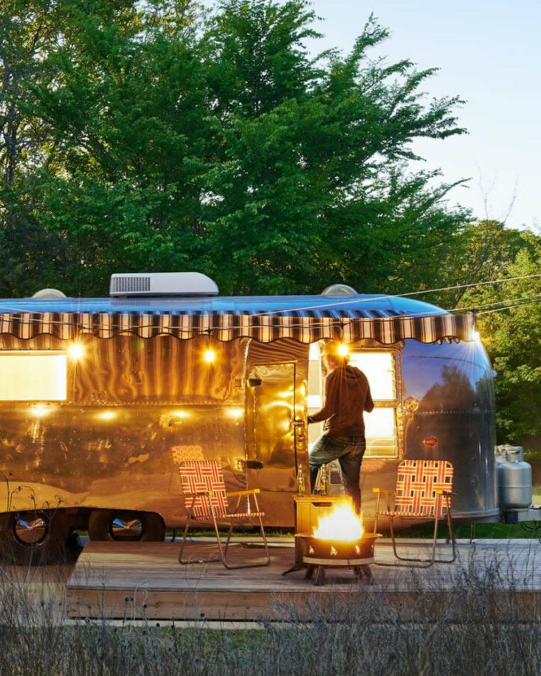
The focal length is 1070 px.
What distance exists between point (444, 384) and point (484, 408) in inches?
22.8

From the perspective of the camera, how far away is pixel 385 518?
10.3 m

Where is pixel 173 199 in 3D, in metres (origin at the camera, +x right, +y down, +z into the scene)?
(-1.83, -2.62, 20.19)

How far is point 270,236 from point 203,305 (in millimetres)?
8239

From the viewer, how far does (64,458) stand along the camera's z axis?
1010 cm

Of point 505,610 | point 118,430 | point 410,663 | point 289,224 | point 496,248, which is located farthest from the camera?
point 496,248

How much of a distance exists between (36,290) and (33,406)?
12.1 m

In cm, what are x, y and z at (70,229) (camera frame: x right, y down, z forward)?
(-373, -203, 1990)

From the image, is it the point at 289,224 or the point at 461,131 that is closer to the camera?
the point at 289,224

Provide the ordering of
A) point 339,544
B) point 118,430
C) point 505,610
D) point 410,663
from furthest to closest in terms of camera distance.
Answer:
point 118,430, point 339,544, point 505,610, point 410,663

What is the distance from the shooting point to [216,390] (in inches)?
403

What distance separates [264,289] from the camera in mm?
19117

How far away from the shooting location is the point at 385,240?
21.1 meters

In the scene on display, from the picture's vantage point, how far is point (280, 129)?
60.7 ft

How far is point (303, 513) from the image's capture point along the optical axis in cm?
841

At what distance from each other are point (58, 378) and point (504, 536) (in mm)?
6329

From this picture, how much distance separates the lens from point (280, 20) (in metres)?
20.6

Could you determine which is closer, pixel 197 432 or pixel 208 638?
pixel 208 638

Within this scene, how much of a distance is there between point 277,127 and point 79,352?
9374mm

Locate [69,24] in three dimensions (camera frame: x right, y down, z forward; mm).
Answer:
(-4600, -7187, 24414)

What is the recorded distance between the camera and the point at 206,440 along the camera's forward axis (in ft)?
33.4

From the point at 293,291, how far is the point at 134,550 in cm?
1098

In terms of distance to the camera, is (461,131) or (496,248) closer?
(461,131)
